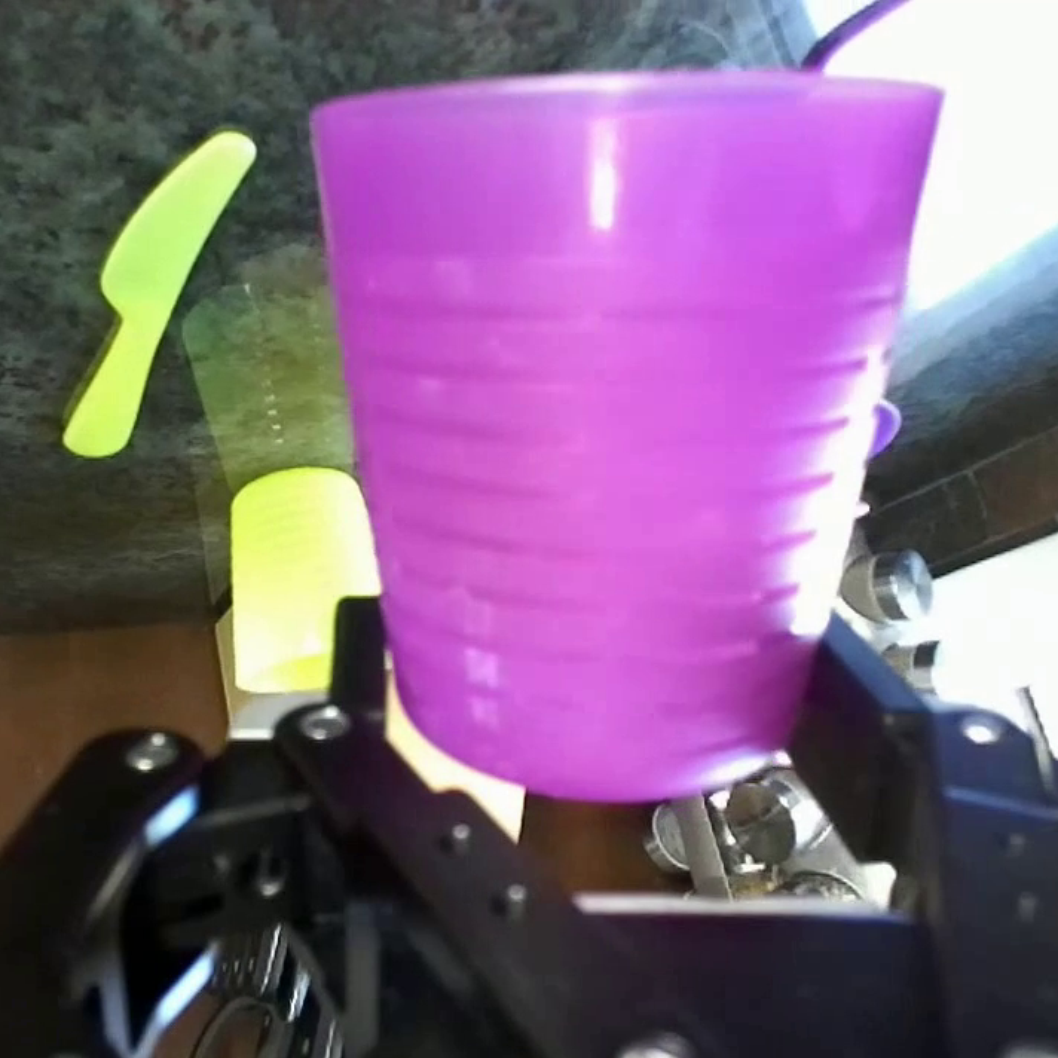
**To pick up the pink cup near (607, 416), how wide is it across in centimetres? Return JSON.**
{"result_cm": 6.1}

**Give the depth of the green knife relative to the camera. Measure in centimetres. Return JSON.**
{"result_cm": 31.9}

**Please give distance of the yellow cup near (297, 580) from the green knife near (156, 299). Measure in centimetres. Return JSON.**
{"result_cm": 15.9}

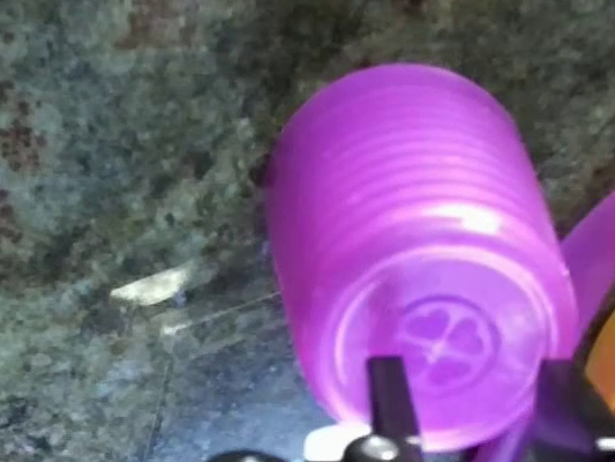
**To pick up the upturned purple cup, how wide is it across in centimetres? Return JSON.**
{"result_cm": 5.8}

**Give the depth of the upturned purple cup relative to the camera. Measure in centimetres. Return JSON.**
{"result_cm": 17.3}

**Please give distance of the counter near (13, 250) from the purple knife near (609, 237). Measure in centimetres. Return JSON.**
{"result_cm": 17.5}

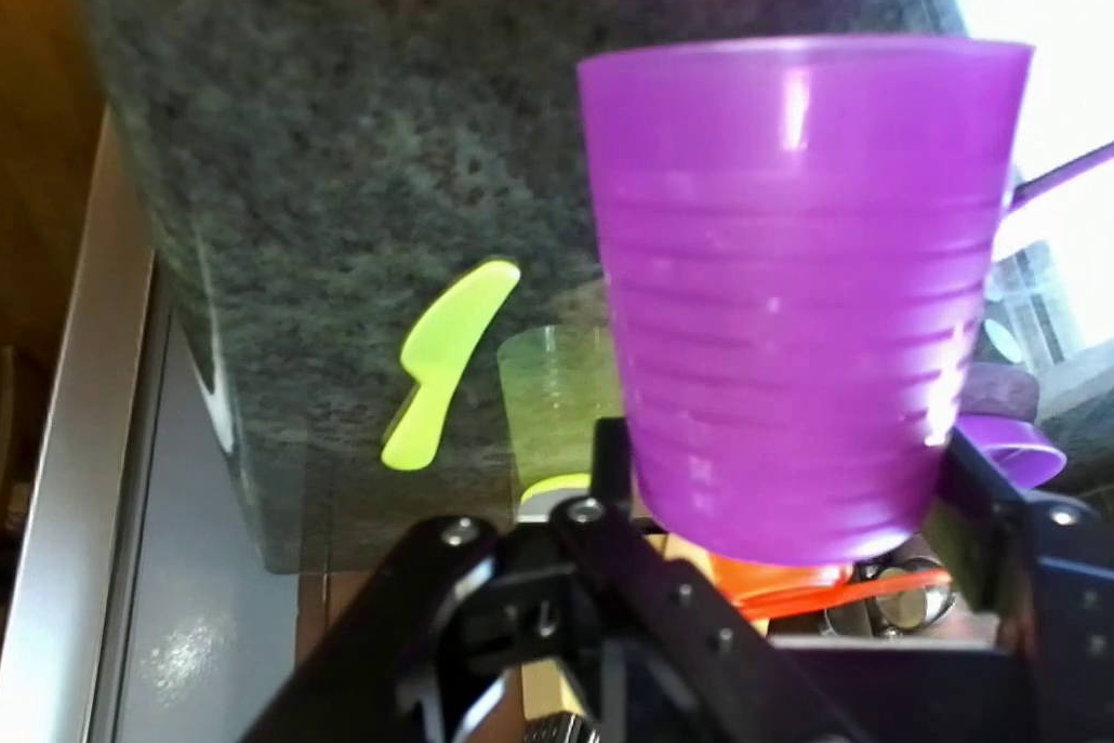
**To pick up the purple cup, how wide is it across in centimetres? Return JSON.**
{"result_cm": 5.9}

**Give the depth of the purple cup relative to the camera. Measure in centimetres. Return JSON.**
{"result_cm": 11.0}

